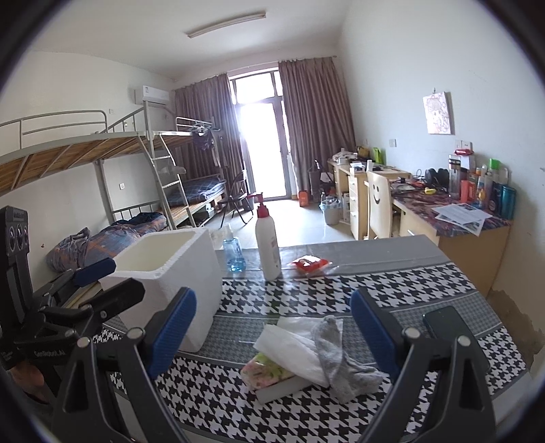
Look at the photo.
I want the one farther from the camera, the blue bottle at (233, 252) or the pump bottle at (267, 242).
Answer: the blue bottle
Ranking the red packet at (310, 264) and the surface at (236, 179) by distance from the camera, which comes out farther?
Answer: the surface at (236, 179)
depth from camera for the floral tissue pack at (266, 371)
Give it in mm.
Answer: about 237 millimeters
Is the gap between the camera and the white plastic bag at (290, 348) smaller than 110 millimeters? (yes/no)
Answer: no
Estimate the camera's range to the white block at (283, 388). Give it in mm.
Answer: about 221 millimeters
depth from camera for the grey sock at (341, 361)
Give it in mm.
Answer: about 222 millimeters
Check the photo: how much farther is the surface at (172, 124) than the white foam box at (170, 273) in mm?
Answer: about 3289 millimeters
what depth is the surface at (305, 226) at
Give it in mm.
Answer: about 2742 millimeters
